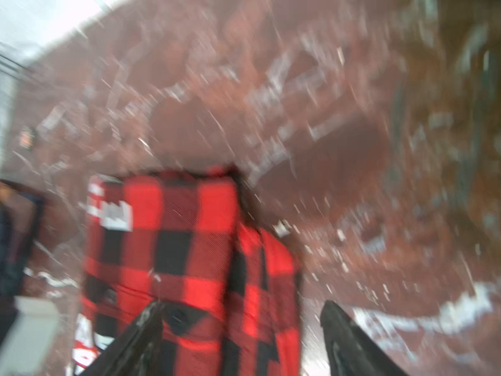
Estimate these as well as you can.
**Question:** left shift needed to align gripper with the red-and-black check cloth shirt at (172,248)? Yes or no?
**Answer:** yes

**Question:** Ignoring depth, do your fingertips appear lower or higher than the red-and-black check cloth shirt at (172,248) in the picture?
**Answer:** The fingertips are lower in the picture.

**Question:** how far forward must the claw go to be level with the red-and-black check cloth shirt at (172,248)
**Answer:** Looks like 9.0 cm.

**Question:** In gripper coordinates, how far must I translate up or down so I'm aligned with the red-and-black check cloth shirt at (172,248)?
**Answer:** It's 4.6 cm down in the gripper's frame.

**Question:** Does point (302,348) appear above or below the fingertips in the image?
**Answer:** Point (302,348) appears below the fingertips in the image.

